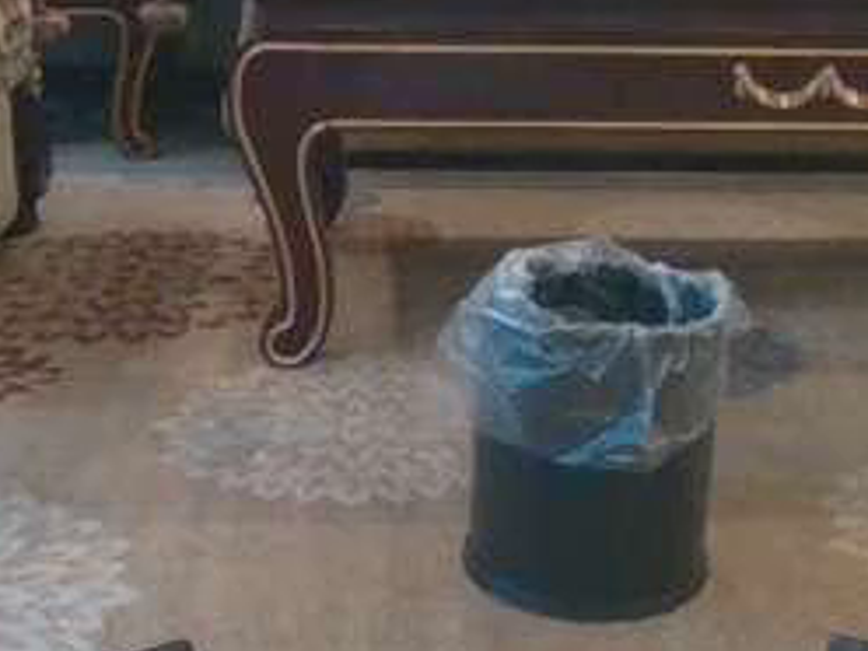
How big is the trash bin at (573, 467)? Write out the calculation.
Actual size ≈ 34.0 cm
Edges: (552, 614), (606, 244)
Size in the image = √((606 - 552)² + (614 - 244)²) = 374 px
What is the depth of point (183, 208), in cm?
255.4
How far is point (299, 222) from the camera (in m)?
1.721
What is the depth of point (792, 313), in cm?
201.8
